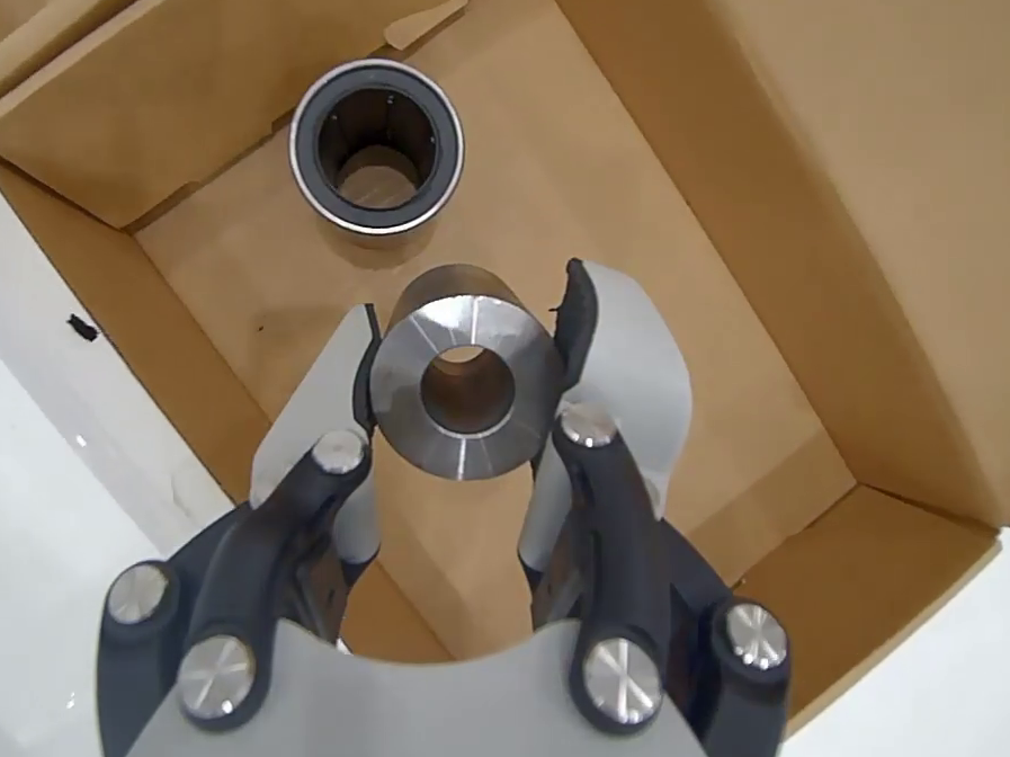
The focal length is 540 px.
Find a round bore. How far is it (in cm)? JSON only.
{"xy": [374, 130], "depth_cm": 19.1}
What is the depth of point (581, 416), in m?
0.089
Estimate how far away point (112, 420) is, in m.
0.135
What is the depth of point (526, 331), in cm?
10.8
